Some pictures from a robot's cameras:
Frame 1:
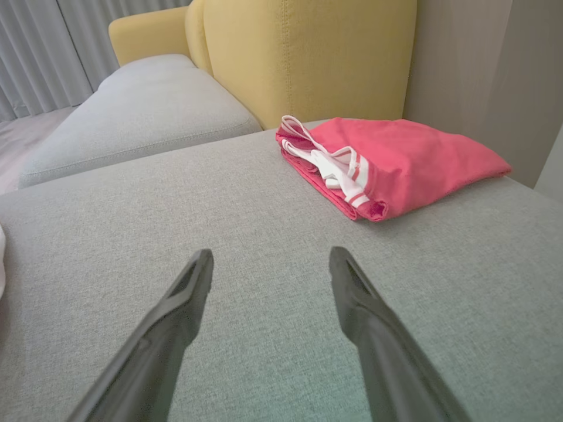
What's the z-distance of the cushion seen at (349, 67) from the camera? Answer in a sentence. The camera is separated from the cushion seen at (349, 67) by 60.9 centimeters.
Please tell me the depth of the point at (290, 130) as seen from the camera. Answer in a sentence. In this image, the depth of the point at (290, 130) is roughly 34.6 centimeters.
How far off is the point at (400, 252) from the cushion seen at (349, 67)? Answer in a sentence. The distance from the cushion seen at (349, 67) to the point at (400, 252) is 50.4 centimeters.
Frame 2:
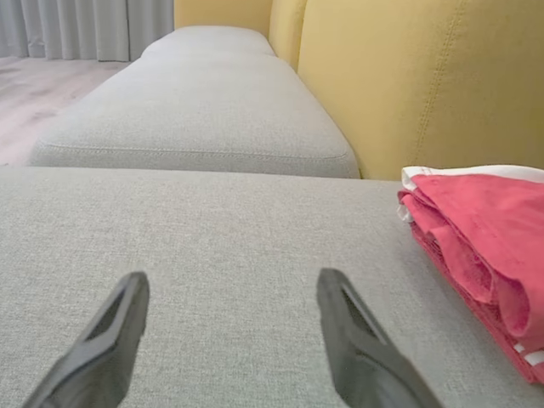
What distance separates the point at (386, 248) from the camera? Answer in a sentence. The distance between the lens and the point at (386, 248) is 34.4 centimeters.
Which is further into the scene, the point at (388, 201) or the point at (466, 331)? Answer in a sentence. Comparing how far the point at (388, 201) and the point at (466, 331) are from the camera, the farther is the point at (388, 201).
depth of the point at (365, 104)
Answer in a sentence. The camera is separated from the point at (365, 104) by 79.5 centimeters.
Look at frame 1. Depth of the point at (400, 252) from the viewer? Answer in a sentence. In camera coordinates, the point at (400, 252) has a depth of 22.3 centimeters.
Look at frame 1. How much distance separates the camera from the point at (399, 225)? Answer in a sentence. Relative to the camera, the point at (399, 225) sits at a depth of 24.6 centimeters.
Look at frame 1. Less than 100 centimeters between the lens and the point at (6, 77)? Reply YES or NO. NO
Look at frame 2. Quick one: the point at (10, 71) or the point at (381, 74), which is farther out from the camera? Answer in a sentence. Of the point at (381, 74) and the point at (10, 71), the one sitting further away is the point at (10, 71).
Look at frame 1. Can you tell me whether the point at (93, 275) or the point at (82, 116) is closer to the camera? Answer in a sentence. Comparing how far the point at (93, 275) and the point at (82, 116) are from the camera, the nearer is the point at (93, 275).
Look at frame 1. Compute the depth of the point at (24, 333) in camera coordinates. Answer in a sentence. Judging by eye, the point at (24, 333) is 17.5 centimeters from the camera.
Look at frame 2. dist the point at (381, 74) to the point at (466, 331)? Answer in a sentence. A string stretched from the point at (381, 74) to the point at (466, 331) would measure 56.0 centimeters.
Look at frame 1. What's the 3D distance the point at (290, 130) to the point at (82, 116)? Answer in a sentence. The distance separating the point at (290, 130) and the point at (82, 116) is roughly 75.8 centimeters.
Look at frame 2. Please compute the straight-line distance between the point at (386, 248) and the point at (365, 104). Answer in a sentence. The actual distance between the point at (386, 248) and the point at (365, 104) is close to 50.3 centimeters.
